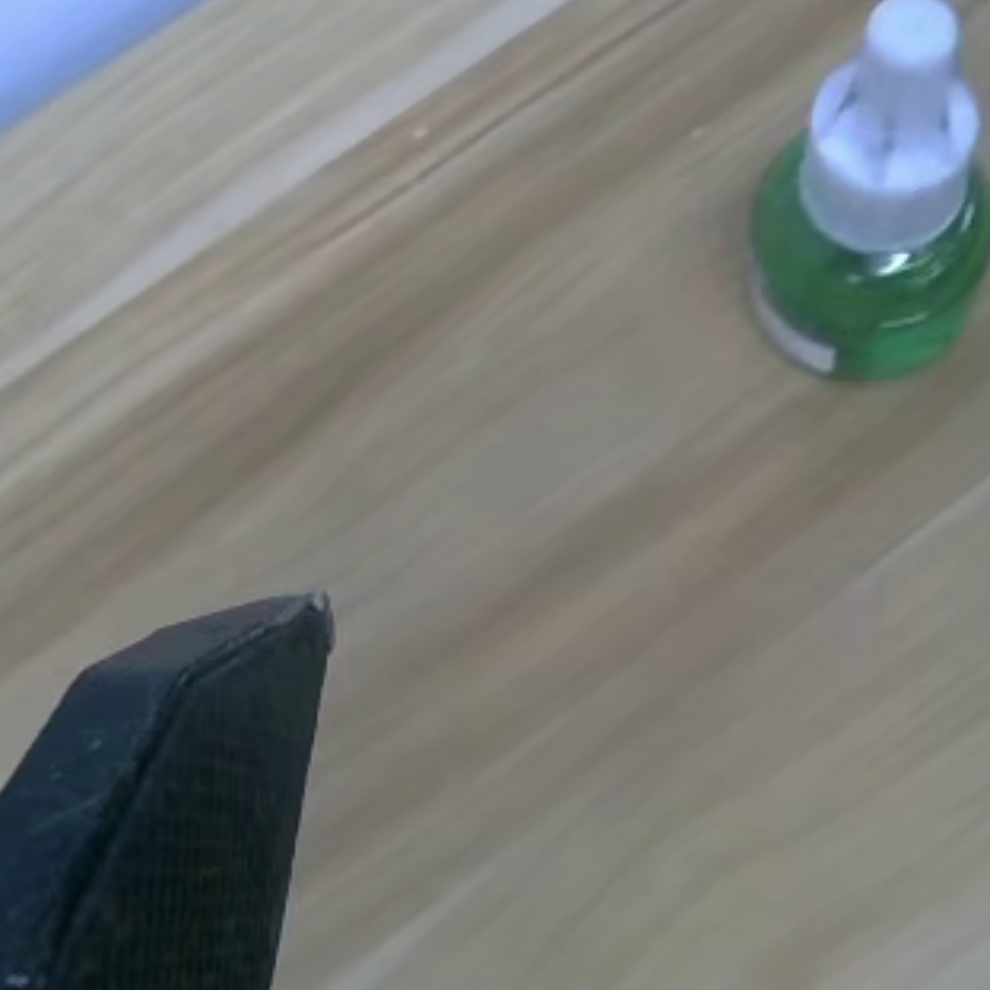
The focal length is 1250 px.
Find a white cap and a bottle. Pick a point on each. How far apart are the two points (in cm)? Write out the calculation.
White cap: at (896, 112), depth ≈ 18.2 cm
Bottle: at (874, 214), depth ≈ 20.1 cm
Offset in the image plane ≈ 1.0 cm
Depth offset = 20.1 - 18.2 = 1.9 cm
Total distance = sqrt(offset in the image plane^2 + depth offset^2) = sqrt(1.0^2 + 1.9^2) = 2.1 cm
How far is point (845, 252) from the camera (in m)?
0.212
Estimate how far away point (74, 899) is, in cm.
6.0
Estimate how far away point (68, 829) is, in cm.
6.4
